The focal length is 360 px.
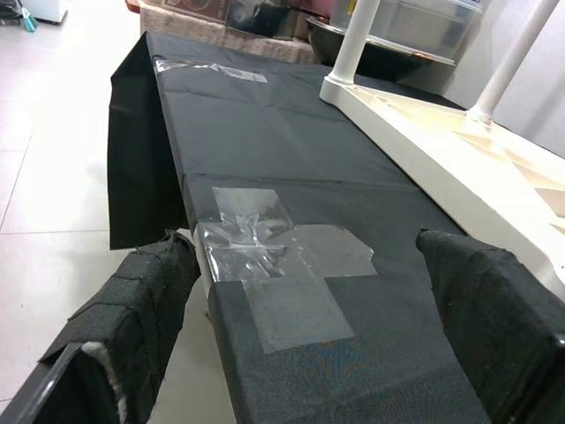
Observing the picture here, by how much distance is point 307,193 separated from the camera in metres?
0.329

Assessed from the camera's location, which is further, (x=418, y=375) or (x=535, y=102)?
(x=535, y=102)

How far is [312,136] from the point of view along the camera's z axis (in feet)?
1.513

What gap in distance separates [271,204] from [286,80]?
16.78 inches

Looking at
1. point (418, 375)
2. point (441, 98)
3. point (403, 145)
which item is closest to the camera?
point (418, 375)

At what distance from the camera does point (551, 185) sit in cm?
45.0

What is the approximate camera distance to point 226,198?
285 mm

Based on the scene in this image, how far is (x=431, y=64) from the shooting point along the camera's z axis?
3.187ft

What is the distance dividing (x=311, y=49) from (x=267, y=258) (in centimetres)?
110.0

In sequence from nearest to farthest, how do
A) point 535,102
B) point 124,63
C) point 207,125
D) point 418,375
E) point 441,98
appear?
point 418,375, point 207,125, point 124,63, point 535,102, point 441,98

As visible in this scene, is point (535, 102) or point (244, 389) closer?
point (244, 389)

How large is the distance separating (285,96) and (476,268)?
528 millimetres

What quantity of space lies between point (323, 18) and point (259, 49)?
0.218 m

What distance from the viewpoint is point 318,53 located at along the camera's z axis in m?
0.994

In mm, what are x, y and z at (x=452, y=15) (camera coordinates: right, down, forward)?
(423, -494, 910)

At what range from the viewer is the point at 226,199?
0.934 ft

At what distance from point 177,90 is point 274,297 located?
34.9cm

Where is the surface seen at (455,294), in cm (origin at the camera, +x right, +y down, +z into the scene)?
(4.1, 2.0, 8.6)

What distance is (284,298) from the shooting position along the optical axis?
21.1 cm

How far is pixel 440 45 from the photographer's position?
95.7 cm

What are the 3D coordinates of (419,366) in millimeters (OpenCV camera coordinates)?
(73, 84, 195)

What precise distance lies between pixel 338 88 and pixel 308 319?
0.500 metres

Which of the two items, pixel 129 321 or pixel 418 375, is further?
pixel 418 375
